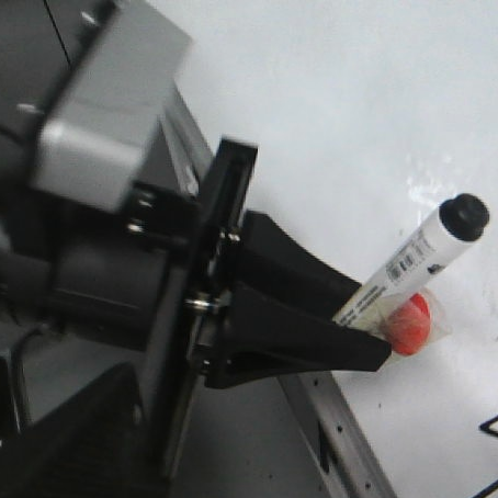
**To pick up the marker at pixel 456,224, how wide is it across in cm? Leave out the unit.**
1.5

